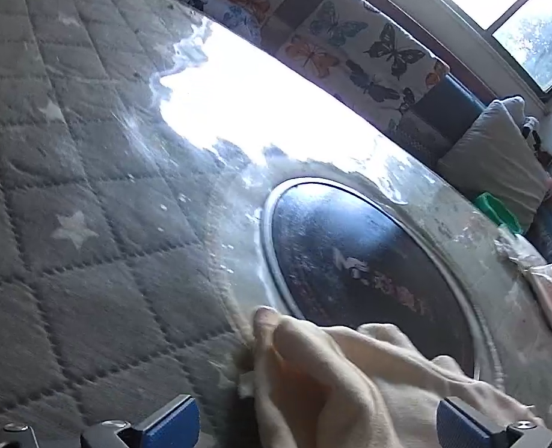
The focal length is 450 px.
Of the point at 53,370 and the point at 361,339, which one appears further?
the point at 361,339

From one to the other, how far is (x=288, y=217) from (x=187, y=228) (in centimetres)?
9.8

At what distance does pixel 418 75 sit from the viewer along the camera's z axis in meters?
1.789

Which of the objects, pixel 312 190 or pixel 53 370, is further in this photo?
pixel 312 190

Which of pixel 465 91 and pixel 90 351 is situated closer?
pixel 90 351

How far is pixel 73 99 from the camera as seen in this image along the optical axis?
0.277 metres

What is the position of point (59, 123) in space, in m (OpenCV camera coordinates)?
(-0.137, -0.067, 0.255)

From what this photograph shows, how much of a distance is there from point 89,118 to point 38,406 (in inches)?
7.64

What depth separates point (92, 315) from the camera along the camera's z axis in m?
0.184

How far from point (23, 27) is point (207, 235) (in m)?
0.246

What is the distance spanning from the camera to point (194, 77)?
1.318 feet

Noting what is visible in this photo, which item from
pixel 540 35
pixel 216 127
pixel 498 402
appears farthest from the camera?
pixel 540 35

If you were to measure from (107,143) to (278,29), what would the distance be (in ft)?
5.350

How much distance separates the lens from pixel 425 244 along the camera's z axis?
0.459m

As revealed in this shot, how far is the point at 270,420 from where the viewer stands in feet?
0.592

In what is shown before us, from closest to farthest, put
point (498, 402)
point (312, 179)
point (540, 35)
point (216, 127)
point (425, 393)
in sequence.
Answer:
point (425, 393), point (498, 402), point (216, 127), point (312, 179), point (540, 35)

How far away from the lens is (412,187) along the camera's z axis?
1.804 ft

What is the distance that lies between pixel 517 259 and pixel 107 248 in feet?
2.024

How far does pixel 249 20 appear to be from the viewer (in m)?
1.583

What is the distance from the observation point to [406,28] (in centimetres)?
212.5

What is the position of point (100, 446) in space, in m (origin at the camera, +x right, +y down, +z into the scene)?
(-0.038, 0.044, 0.079)

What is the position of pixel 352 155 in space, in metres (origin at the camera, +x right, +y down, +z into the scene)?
(0.085, -0.078, 0.499)

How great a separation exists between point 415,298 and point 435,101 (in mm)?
1777
